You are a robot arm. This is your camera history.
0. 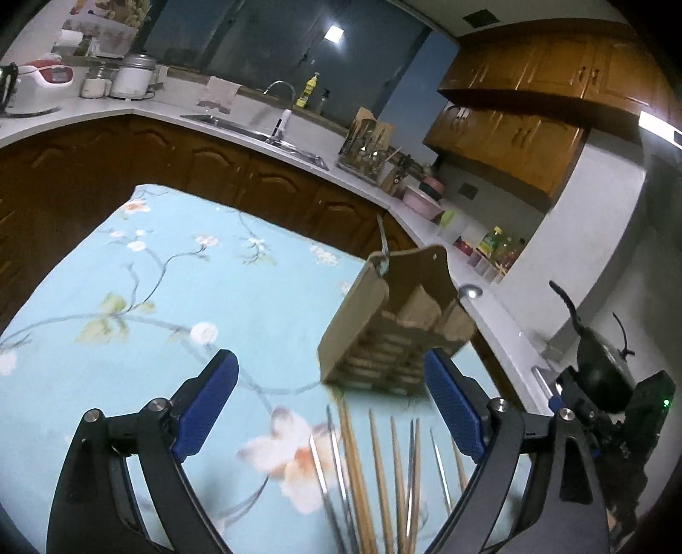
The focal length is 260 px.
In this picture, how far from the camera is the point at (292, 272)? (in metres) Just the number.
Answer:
0.442
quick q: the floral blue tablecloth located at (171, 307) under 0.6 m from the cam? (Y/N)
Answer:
Y
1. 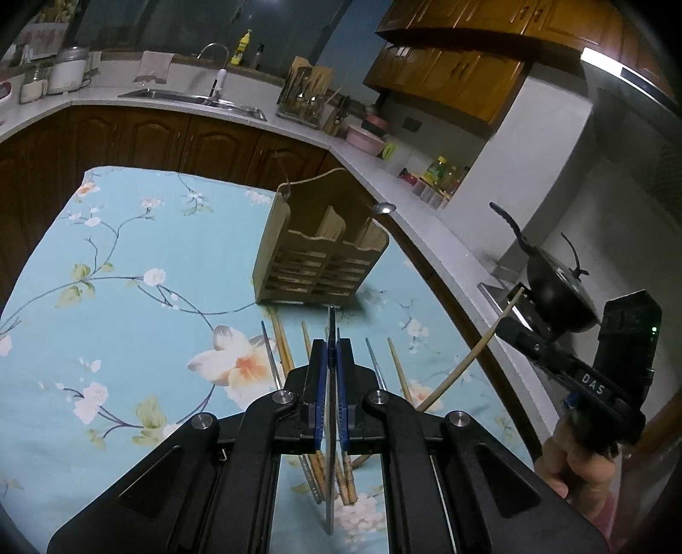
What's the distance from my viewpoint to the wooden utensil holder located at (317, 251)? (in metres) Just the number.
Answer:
0.311
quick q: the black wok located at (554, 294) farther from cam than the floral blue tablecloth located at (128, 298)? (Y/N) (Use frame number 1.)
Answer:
Y
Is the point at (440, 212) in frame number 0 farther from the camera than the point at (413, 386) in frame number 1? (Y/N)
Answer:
Y
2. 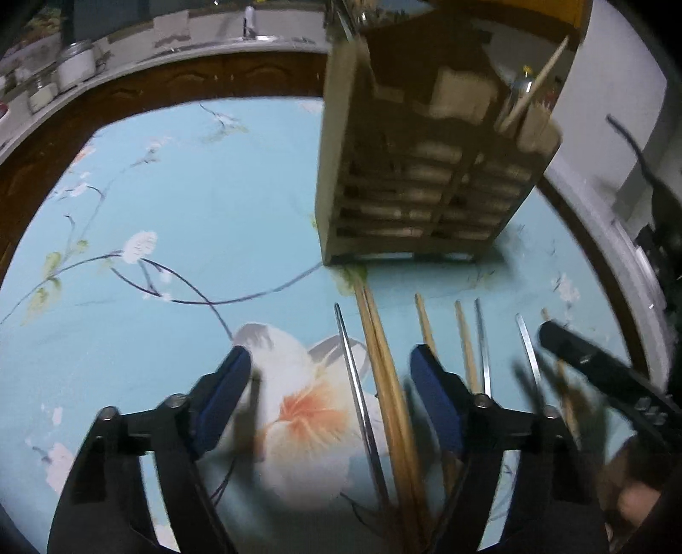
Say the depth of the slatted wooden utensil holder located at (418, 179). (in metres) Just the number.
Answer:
0.129
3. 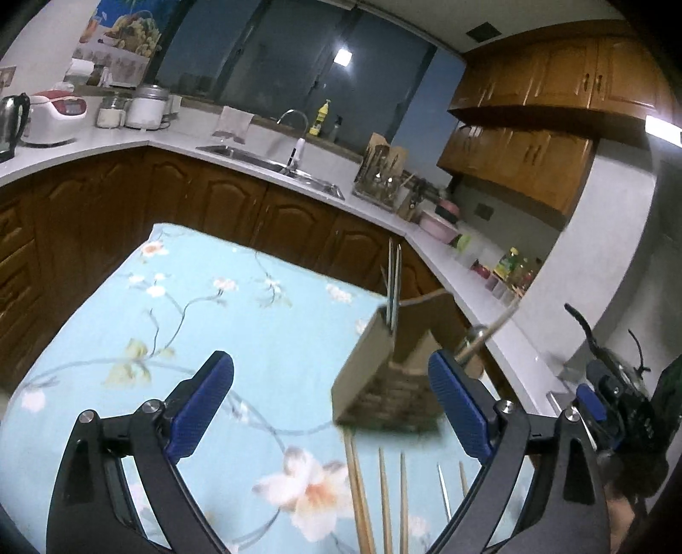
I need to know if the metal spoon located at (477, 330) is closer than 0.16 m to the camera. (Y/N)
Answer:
N
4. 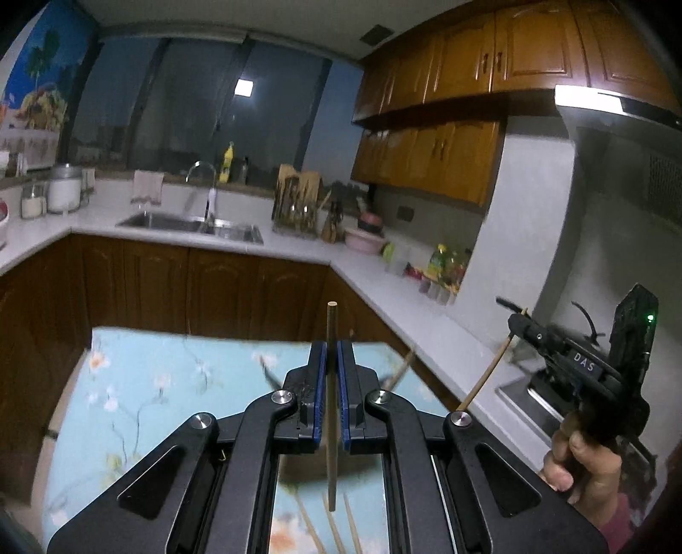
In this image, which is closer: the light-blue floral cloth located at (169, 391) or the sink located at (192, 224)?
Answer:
light-blue floral cloth
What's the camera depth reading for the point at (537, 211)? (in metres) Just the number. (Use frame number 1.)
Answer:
0.640
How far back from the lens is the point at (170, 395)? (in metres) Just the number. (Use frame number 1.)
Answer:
0.200
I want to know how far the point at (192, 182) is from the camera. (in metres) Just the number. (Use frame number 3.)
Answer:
1.097
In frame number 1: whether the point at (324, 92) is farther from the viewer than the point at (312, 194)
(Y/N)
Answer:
Y
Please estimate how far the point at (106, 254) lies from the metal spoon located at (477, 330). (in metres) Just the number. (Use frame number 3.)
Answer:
1.510
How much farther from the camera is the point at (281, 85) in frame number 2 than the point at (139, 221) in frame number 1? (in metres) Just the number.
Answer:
0.524
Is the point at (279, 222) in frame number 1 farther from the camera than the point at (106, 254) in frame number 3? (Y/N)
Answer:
N
